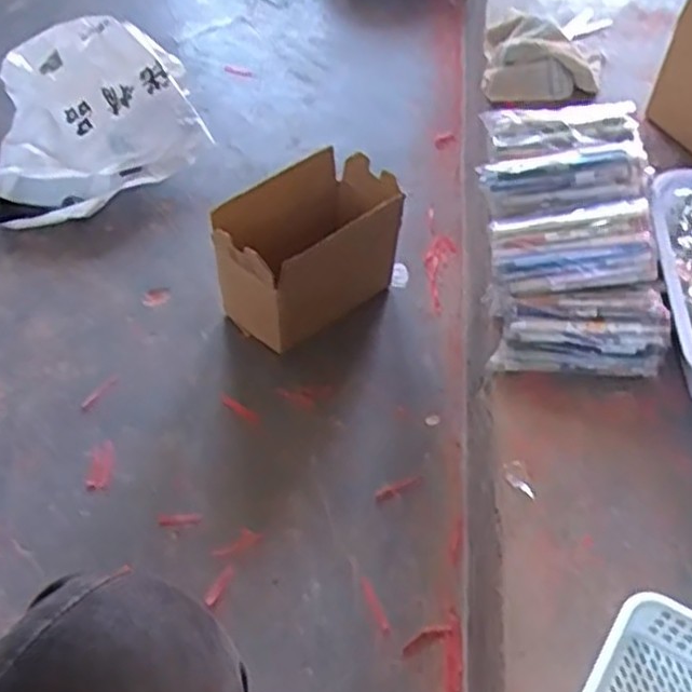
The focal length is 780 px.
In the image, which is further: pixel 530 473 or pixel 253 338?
pixel 253 338

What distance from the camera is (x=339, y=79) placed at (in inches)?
54.40

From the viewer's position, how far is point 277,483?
89.8cm

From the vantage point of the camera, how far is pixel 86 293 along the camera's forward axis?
3.499 ft

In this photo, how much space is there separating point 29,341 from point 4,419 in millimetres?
118

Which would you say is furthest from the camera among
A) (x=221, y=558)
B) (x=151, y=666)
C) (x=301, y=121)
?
(x=301, y=121)

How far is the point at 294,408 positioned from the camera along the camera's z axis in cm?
98.2

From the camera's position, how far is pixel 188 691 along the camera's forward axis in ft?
1.134

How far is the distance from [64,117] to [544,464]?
0.819 meters

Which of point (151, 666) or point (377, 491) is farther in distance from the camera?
point (377, 491)

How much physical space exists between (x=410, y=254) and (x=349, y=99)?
0.427 meters

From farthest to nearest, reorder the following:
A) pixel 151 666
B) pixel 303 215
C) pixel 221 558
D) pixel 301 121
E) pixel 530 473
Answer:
pixel 301 121
pixel 303 215
pixel 221 558
pixel 530 473
pixel 151 666

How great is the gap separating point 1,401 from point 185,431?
24.5cm

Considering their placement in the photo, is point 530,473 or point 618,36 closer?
point 530,473

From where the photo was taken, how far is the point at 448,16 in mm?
1489

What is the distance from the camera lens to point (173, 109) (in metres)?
1.138

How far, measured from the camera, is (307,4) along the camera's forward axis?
145.3 cm

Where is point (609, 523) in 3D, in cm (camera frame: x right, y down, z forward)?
(22.8, 15.4, 68.2)

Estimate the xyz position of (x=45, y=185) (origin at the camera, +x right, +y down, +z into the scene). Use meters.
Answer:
(-0.448, -0.240, 1.160)

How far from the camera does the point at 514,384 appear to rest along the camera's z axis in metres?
0.782

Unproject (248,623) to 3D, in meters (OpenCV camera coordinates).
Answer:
(-0.102, 0.291, 0.809)

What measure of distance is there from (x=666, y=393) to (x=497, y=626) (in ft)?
0.958

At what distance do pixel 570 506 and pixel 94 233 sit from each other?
30.39 inches
